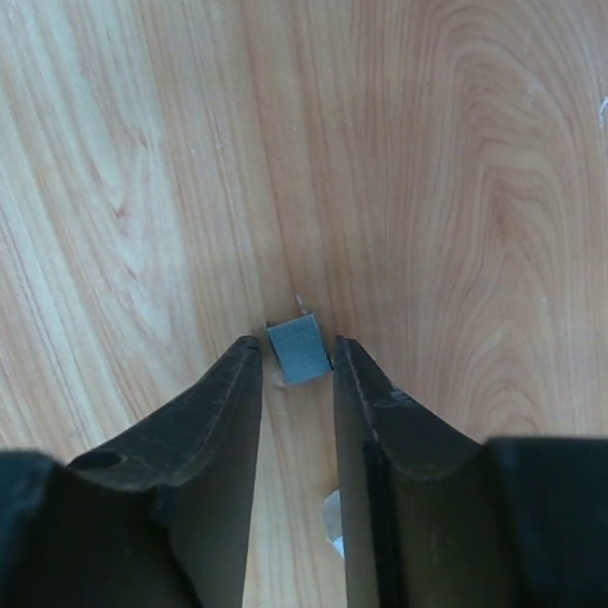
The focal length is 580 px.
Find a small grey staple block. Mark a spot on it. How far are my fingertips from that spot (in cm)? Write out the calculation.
Where the fingertips would meet: pixel (274, 351), depth: about 14.9 cm
Small grey staple block: pixel (301, 347), depth: about 14.9 cm
Forward = object depth - fingertip depth = 14.9 - 14.9 = 0.0 cm
Right of the fingertips: about 0.7 cm
Down from the fingertips: about -0.1 cm
Distance = sqrt(forward^2 + right^2 + down^2) = sqrt(0.0^2 + 0.7^2 + (-0.1)^2) = 0.7 cm
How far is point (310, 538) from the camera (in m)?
0.174
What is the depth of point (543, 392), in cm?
16.2
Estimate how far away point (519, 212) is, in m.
0.144
